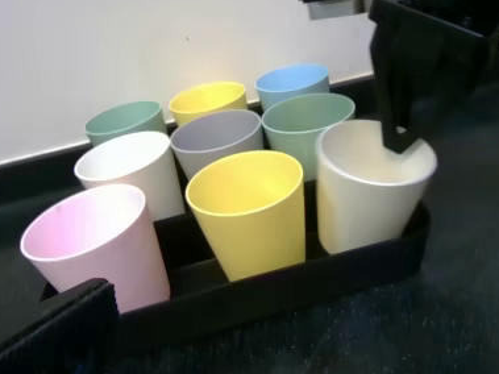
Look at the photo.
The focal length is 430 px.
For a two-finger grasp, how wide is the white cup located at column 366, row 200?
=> 6.9 cm
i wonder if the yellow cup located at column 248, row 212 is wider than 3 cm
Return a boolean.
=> true
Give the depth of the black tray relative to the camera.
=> 28.0 cm
